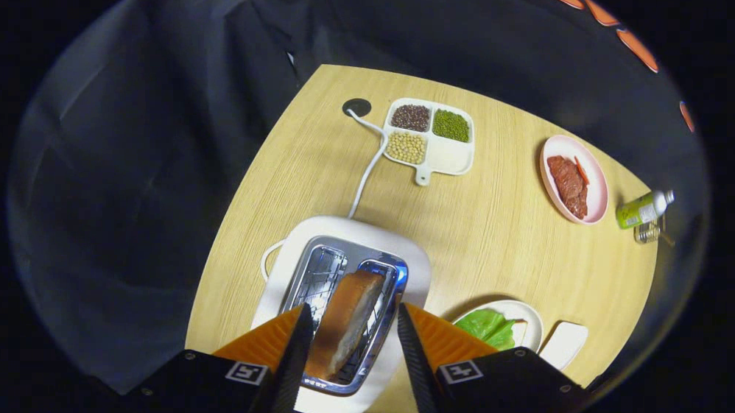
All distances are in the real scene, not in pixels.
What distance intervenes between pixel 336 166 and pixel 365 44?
20.05 inches

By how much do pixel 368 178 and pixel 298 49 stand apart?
61.9cm

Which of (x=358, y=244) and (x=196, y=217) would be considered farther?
(x=196, y=217)

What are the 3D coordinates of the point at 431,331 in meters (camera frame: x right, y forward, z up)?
(0.033, 0.104, -0.072)

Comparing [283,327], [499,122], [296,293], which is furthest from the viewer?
[499,122]

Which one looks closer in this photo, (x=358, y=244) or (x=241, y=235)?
(x=358, y=244)

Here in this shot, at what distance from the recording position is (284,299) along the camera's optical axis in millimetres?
171

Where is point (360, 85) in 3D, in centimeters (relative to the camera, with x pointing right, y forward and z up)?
(-1.2, 46.6, 30.2)

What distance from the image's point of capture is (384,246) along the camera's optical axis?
7.10 inches

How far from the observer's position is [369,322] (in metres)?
0.16

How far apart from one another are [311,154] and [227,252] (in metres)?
0.24

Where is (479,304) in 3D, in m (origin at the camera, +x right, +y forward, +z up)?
(0.168, 0.305, -0.165)

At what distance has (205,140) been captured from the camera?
0.60 metres

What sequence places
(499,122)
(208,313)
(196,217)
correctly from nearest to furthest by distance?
(208,313) < (499,122) < (196,217)

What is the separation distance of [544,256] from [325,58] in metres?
0.88

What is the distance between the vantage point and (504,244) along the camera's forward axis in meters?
0.33

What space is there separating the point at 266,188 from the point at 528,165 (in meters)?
0.48

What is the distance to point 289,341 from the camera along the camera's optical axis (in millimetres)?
93

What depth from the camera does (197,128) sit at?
1.839 feet

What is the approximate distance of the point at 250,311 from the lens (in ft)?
1.02

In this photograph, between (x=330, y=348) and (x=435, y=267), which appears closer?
(x=330, y=348)

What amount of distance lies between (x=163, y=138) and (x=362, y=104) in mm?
532

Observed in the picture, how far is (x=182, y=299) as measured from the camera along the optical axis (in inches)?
21.98
